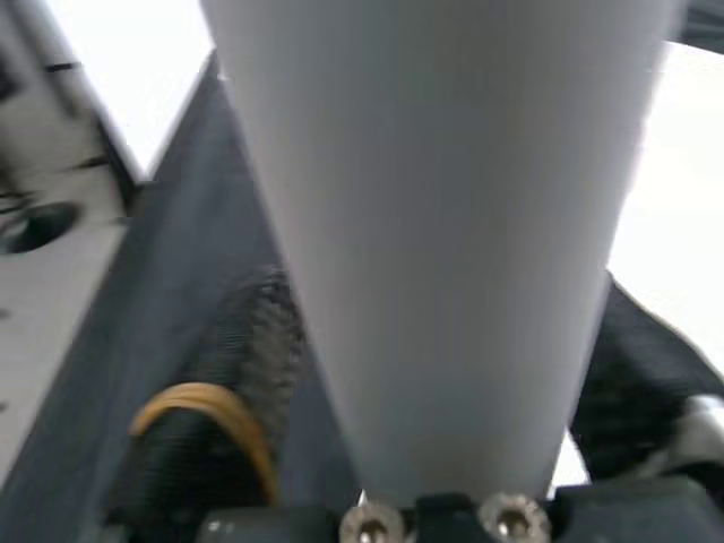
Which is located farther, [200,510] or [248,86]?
[200,510]

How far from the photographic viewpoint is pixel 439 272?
52mm

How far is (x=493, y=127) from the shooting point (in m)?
0.042

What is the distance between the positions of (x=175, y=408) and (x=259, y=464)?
0.015 m

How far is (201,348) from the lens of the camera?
6.9cm

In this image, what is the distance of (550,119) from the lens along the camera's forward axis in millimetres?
42

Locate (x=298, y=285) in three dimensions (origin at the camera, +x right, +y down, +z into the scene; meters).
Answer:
(-0.009, 0.003, 0.063)

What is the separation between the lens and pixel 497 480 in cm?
6.6

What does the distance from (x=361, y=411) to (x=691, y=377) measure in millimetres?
44

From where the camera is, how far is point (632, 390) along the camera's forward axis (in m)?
0.061

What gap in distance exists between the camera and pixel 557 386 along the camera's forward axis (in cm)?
6.1

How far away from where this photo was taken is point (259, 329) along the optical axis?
71mm

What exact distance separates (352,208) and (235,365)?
0.032 metres

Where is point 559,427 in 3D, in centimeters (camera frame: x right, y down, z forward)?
(2.9, 2.3, 6.6)

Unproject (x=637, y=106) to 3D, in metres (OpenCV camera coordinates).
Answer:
(0.027, -0.016, 0.045)

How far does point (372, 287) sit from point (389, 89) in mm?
23

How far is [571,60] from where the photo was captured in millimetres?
39

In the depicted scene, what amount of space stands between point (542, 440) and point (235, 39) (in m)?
0.063

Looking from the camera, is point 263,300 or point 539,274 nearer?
point 539,274
